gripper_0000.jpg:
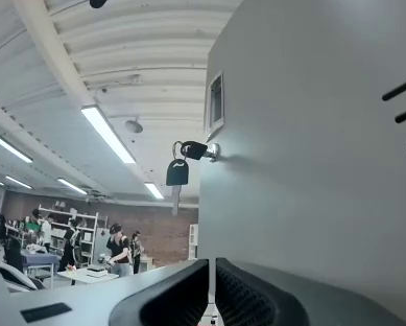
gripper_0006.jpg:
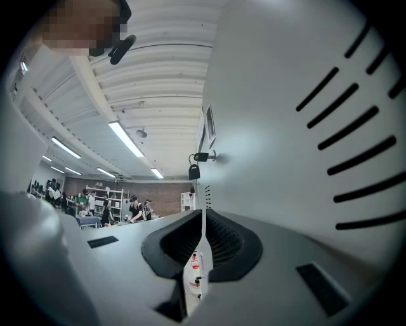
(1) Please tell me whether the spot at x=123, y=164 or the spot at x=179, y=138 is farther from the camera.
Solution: spot at x=123, y=164
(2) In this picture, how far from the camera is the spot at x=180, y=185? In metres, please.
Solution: 4.73
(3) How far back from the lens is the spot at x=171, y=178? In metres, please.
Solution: 4.69
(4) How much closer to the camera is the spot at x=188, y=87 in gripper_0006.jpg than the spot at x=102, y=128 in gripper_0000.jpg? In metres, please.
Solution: 0.48
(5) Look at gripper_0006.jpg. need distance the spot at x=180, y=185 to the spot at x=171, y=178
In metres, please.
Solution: 0.55
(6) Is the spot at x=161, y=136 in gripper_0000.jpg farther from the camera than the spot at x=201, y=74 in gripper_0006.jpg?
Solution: yep
